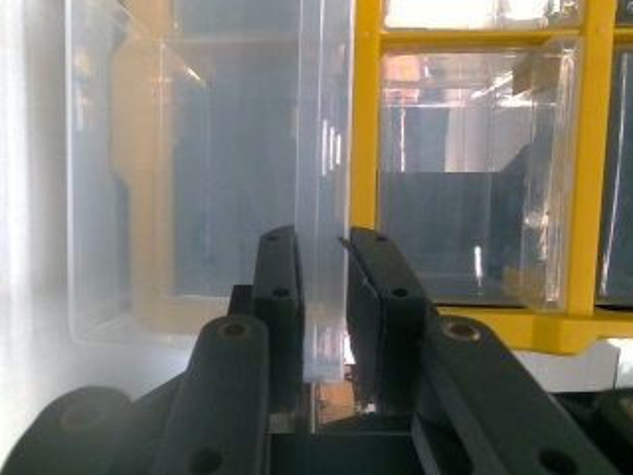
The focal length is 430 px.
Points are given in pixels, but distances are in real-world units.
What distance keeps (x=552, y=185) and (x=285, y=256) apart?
0.503 ft

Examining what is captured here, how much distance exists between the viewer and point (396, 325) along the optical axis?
7.5 cm

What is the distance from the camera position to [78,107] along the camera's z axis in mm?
155

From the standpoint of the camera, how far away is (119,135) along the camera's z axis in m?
0.172

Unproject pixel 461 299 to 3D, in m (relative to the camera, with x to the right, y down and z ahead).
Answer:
(0.067, 0.029, 0.205)

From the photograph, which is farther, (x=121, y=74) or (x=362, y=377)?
(x=121, y=74)

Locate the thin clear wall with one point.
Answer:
(317,149)

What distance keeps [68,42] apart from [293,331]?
13.9 cm

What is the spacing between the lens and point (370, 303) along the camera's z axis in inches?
3.13

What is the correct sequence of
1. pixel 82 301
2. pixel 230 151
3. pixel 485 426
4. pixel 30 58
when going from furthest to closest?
pixel 230 151
pixel 82 301
pixel 30 58
pixel 485 426

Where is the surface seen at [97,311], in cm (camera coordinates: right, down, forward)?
(-8.9, 3.0, 16.9)

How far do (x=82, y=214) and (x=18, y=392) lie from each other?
0.216 feet

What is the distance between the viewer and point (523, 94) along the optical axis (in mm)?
213

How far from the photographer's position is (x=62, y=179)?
0.504ft

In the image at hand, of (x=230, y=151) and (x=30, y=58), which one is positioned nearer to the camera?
(x=30, y=58)

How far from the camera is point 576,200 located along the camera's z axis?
0.606 ft

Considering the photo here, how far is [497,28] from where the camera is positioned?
7.43 inches

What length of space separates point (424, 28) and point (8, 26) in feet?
0.517
